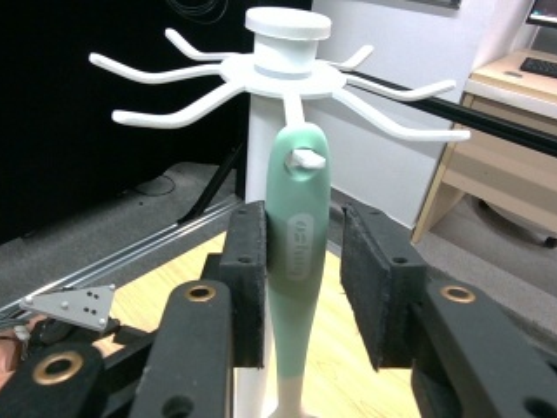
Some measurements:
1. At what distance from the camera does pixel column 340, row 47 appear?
approximately 152 centimeters
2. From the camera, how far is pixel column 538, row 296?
approximately 146 centimeters
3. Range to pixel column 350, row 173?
approximately 174 centimeters
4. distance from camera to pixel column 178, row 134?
approximately 167 centimeters
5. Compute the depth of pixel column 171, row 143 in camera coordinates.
approximately 166 centimeters
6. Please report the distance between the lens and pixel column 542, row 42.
approximately 166 centimeters
